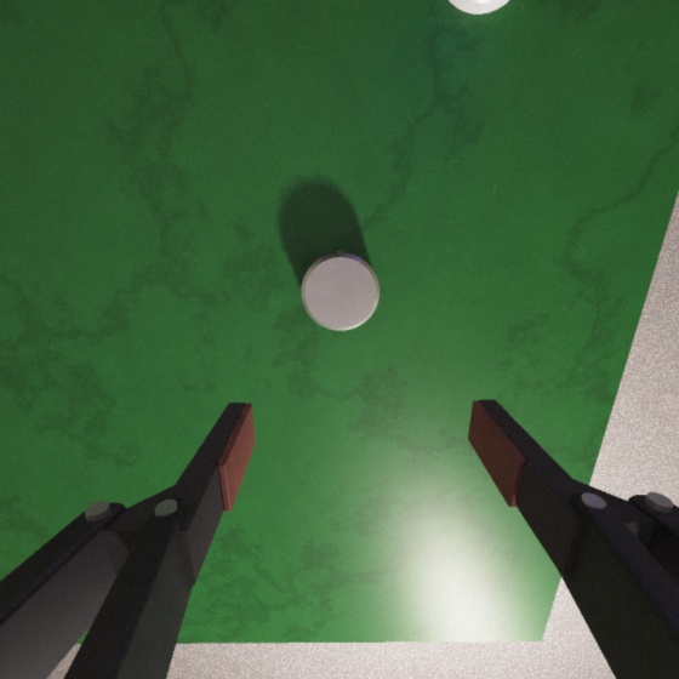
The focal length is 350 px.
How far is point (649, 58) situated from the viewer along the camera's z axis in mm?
346

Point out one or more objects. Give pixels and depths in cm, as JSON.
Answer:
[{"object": "can", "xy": [340, 291], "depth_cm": 37.7}]

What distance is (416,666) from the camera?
69.93 inches

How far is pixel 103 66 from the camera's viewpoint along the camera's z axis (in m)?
0.34

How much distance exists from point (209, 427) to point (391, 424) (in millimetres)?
241

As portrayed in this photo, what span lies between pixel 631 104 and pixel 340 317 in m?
0.37

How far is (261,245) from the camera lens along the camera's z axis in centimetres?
39.4

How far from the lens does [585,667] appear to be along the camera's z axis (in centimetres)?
180.7

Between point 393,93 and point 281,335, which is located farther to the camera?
point 281,335

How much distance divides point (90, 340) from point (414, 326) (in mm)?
392

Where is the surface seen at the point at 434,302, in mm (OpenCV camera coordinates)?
(113, -44, 419)

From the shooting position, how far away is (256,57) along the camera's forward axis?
33.9 centimetres

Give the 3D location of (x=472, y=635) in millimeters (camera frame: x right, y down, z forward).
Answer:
(228, 510, 605)

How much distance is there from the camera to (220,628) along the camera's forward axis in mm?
586

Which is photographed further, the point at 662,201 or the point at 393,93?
the point at 662,201

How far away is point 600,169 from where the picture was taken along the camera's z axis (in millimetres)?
376

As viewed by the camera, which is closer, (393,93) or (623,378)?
(393,93)

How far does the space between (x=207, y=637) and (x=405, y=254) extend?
27.36 inches
